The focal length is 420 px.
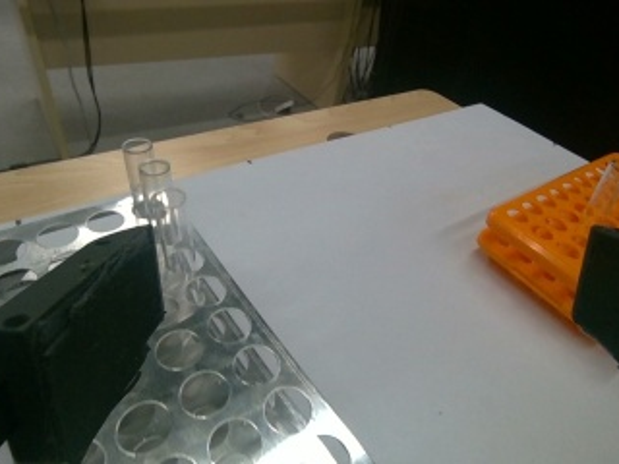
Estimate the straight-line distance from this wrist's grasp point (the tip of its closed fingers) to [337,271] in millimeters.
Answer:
213

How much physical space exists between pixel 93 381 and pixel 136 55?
158.0 centimetres

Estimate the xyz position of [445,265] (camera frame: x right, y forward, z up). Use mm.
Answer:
(114, 346, -28)

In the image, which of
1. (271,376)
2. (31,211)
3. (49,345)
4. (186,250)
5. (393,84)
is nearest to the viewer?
(49,345)

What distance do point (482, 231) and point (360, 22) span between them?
5.484 feet

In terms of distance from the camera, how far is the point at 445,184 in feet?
1.44

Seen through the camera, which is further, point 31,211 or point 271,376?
point 31,211

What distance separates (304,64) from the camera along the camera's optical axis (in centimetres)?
203.2

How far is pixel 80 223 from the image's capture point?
0.23 m

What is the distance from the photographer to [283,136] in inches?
20.22

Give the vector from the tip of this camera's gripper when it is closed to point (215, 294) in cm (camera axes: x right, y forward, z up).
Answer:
(-5.8, 8.8, -2.2)

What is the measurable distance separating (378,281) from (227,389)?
0.18 m

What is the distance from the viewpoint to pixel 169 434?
15.1 cm

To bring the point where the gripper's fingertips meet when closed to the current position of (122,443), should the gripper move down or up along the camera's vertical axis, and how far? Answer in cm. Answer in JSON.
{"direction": "down", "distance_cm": 6.6}

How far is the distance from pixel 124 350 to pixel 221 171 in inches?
13.51

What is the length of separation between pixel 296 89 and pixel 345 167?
6.171 ft

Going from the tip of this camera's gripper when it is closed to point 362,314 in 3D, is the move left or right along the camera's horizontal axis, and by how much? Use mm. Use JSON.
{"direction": "right", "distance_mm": 25}

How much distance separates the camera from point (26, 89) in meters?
1.89

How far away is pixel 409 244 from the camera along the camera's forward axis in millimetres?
360

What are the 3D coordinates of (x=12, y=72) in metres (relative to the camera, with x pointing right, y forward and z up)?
(-1.390, 1.998, 0.748)

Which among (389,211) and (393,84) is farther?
(393,84)

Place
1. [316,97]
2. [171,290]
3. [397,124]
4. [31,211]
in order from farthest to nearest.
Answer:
[316,97], [397,124], [31,211], [171,290]

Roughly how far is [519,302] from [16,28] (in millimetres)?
3031

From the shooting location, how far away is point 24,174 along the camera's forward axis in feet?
1.31

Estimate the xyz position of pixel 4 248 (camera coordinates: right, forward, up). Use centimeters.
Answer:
(-14.7, 20.6, -0.8)

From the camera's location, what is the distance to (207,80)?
2214mm

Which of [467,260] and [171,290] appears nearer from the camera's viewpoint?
[171,290]
